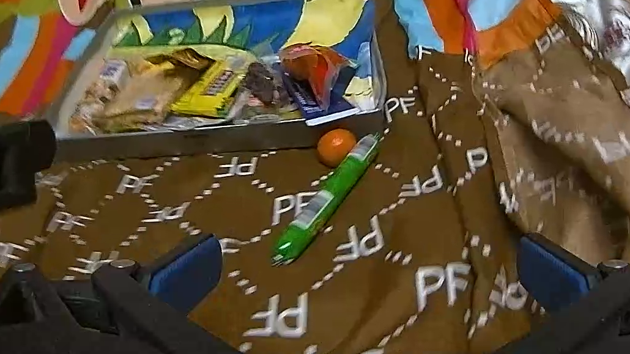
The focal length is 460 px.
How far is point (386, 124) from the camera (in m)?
0.400
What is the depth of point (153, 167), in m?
0.385
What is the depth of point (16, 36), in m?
0.504
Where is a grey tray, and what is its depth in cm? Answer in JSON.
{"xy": [294, 134], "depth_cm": 39.1}
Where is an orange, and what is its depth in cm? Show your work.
Pixel: (338, 142)
Endpoints: (321, 160), (348, 130)
Size in pixels = √((348 − 321)² + (160 − 130)²) = 40 px
Real size ≈ 3.3 cm
Distance = focal length × real size / size in pixels = 460 × 3.3 / 40 = 38.0 cm
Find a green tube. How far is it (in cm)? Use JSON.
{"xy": [297, 236], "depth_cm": 28.8}
